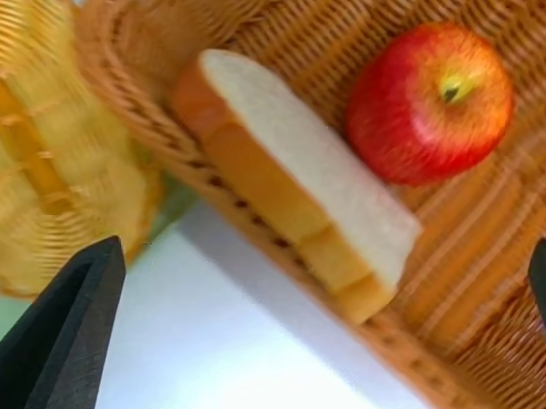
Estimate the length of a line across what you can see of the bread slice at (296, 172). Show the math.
Actual span ≈ 12.5 cm
Endpoints: (196, 58), (397, 287)
Apparent span = √((397 − 196)² + (287 − 58)²) = 305 px
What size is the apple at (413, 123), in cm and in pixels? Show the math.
Actual span ≈ 8.1 cm
Endpoints: (369, 168), (491, 46)
Apparent span = √((491 − 369)² + (168 − 46)²) = 173 px
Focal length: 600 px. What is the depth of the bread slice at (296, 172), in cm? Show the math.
Depth = focal length × actual span / apparent span = 600 × 12.5 / 305 = 24.6 cm
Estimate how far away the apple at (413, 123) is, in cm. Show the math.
Depth = focal length × actual span / apparent span = 600 × 8.1 / 173 = 28.1 cm
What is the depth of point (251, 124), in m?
0.242
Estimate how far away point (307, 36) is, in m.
0.345
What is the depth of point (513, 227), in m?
0.363
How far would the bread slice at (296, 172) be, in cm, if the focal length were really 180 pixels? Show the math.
Depth = focal length × actual span / apparent span = 180 × 12.5 / 305 = 7.4 cm
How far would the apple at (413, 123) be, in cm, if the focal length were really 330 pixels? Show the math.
Depth = focal length × actual span / apparent span = 330 × 8.1 / 173 = 15.5 cm
